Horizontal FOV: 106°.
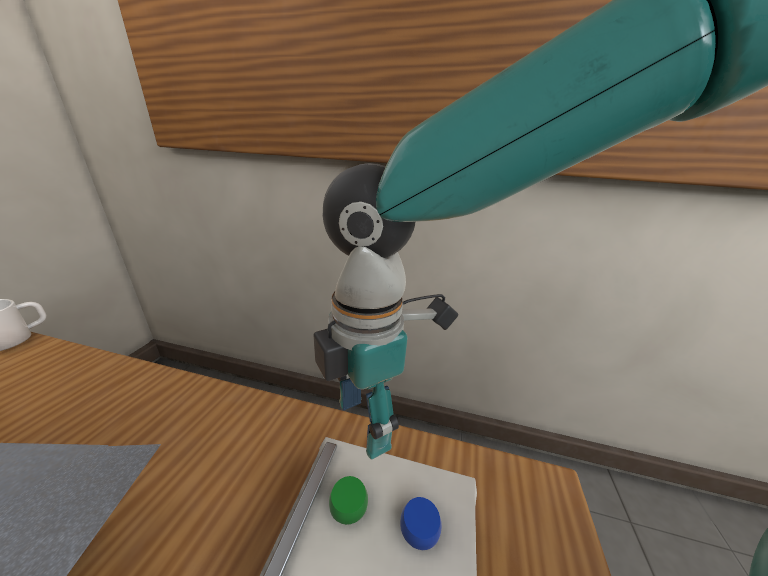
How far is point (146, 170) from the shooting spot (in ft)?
3.766

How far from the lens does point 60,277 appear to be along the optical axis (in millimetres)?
1184

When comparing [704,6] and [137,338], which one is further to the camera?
[137,338]

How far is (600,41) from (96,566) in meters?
0.660

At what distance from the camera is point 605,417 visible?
111.3 cm

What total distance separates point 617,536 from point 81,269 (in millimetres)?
2320

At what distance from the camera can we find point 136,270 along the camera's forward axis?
1410 millimetres

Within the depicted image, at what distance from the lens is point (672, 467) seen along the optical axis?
110.2cm

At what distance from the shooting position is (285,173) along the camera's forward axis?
101.1 cm

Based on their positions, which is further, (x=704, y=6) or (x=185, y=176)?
(x=185, y=176)

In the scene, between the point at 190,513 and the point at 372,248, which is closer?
the point at 372,248

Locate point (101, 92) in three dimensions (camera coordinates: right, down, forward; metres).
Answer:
(-1.023, -0.708, 1.052)

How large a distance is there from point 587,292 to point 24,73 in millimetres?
2043

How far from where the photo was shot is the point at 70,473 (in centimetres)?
34.6

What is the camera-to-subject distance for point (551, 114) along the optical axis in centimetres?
15.2

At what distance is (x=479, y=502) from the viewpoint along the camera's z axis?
0.422 meters

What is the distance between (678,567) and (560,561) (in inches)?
42.55

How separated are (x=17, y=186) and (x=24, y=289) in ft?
1.224

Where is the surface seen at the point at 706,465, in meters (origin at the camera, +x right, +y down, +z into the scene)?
(1.215, 0.669, 1.094)

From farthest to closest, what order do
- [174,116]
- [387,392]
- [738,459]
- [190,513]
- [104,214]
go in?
[104,214]
[738,459]
[174,116]
[190,513]
[387,392]

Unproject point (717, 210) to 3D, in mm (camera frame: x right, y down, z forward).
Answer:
(873, -203, 761)

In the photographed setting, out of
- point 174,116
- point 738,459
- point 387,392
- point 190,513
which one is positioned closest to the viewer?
point 387,392

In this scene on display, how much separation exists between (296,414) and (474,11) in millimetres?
964
